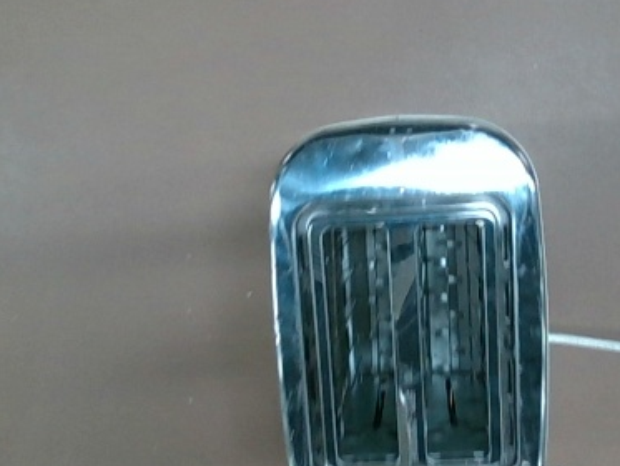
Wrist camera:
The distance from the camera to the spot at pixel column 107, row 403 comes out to 592 millimeters.
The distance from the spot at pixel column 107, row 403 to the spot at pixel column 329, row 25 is 380 millimeters.
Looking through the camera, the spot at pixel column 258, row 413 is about 569 millimeters away.
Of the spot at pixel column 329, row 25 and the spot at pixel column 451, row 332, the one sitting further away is the spot at pixel column 329, row 25.
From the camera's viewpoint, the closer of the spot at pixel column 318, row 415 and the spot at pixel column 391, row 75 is the spot at pixel column 318, row 415.
